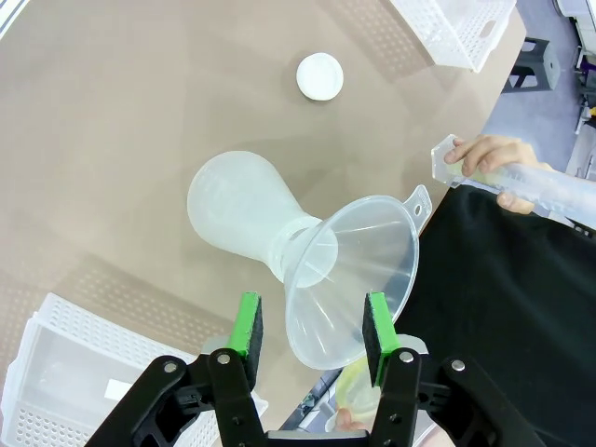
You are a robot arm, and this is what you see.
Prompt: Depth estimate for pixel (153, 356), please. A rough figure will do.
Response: 320 mm

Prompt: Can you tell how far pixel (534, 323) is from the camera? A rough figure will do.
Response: 348 mm

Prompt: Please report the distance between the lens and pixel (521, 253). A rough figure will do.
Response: 413 mm

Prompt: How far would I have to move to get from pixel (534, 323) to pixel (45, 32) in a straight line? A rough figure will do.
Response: 634 mm

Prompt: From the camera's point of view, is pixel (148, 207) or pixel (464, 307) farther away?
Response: pixel (464, 307)

